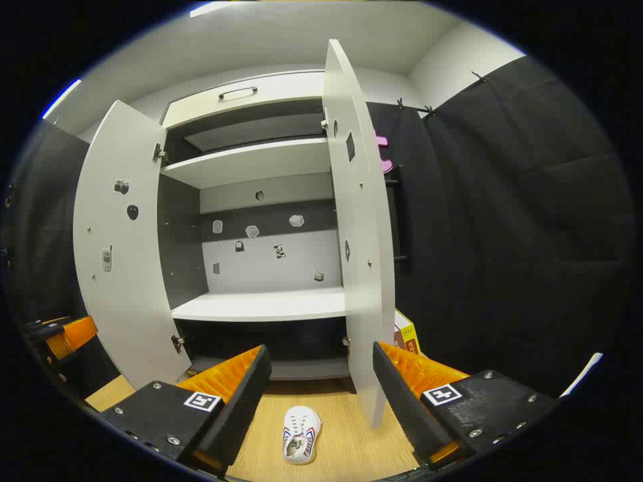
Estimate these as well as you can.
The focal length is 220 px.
Q1. Depth ordering question: the spot at pixel <147, 191> in front of the spot at pixel <474, 255> relative to the camera? (Y/N)
A1. Y

Q2. Tell me: the spot at pixel <385, 94> or the spot at pixel <162, 237>, which is nearer the camera?
A2. That would be the spot at pixel <162, 237>.

Q3. Identify the one closer to the camera: the spot at pixel <301, 295> or the spot at pixel <482, 294>.
A3. The spot at pixel <301, 295> is nearer.

Q4. Can you tell how far the spot at pixel <430, 312> is from the camera?
A4. 94.0 cm from the camera.

Q5. How far from the spot at pixel <301, 295> is the spot at pixel <474, 255>?
A5. It's about 85.6 cm.

Q6. Please give distance of the spot at pixel <162, 237> from the spot at pixel <482, 294>.
A6. Around 131.9 cm.

